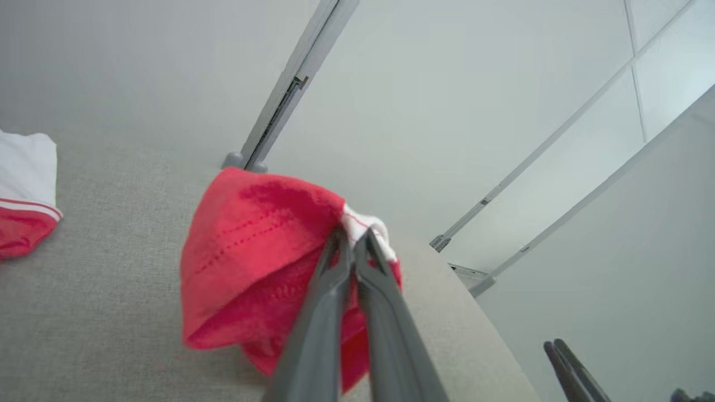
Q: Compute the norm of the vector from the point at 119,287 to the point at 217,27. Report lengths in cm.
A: In the real scene, the point at 119,287 and the point at 217,27 are separated by 52.9 cm, point to point.
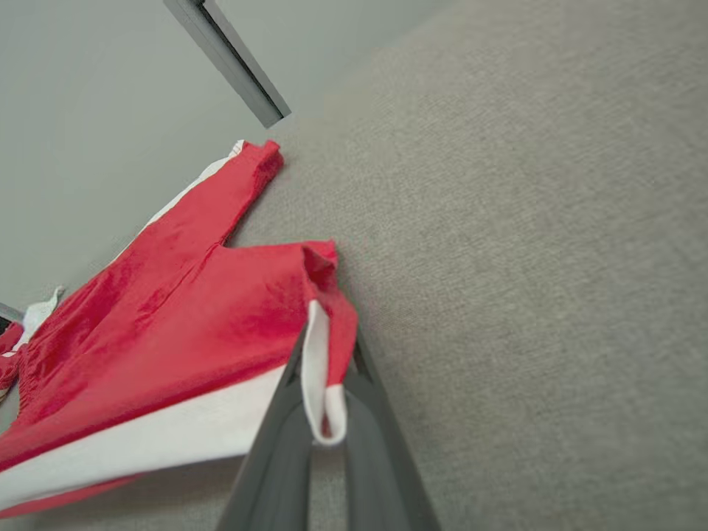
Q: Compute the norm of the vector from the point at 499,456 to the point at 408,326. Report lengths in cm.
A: In the real scene, the point at 499,456 and the point at 408,326 are separated by 5.3 cm, point to point.
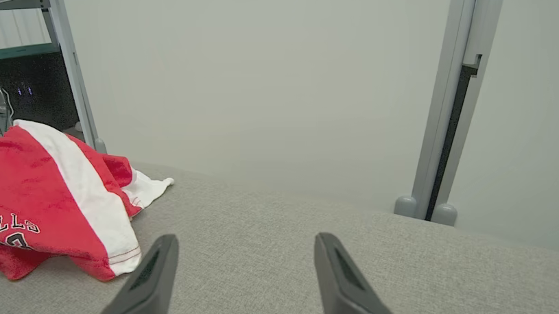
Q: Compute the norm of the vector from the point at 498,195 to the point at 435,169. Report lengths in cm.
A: In the real scene, the point at 498,195 and the point at 435,169 are separated by 11.0 cm, point to point.
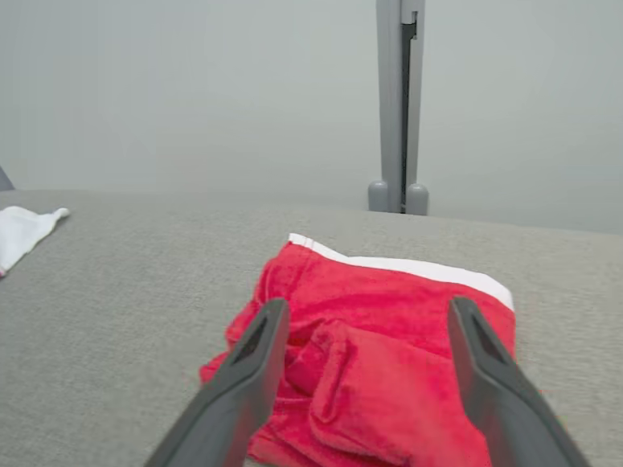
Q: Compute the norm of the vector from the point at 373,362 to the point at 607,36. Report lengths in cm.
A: In the real scene, the point at 373,362 and the point at 607,36 are separated by 57.4 cm, point to point.
